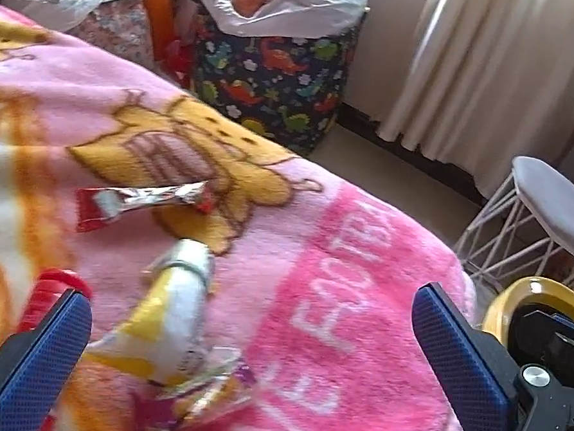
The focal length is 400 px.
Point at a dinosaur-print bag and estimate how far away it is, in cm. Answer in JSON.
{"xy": [277, 85], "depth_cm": 113.7}
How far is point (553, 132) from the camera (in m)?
1.07
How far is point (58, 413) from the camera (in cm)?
15.9
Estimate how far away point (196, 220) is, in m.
0.30
